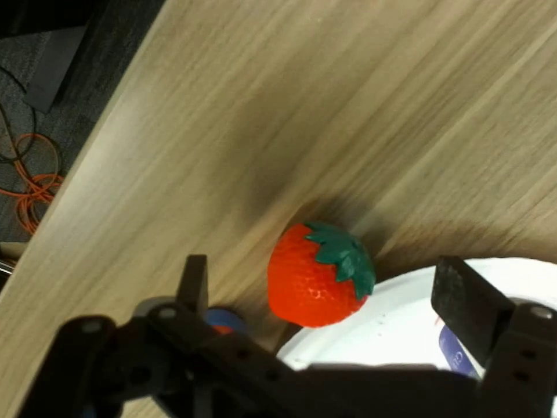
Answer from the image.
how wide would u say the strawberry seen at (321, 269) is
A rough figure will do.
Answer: 4 centimetres.
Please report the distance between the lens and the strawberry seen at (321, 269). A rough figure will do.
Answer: 17 centimetres.
